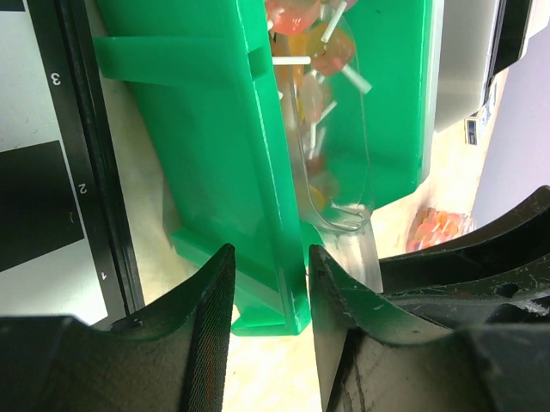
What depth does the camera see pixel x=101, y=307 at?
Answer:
Roughly 14.2cm.
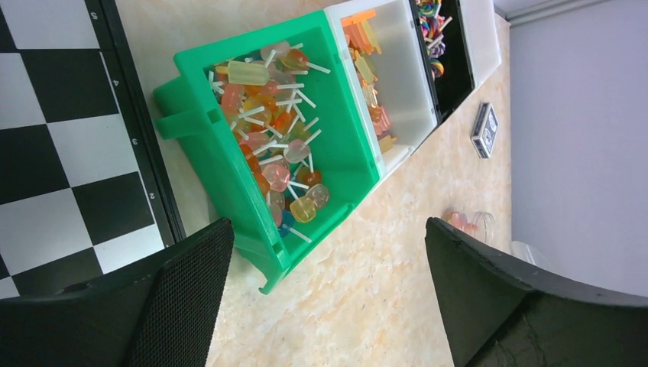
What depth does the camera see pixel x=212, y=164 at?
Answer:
Roughly 22.3cm.
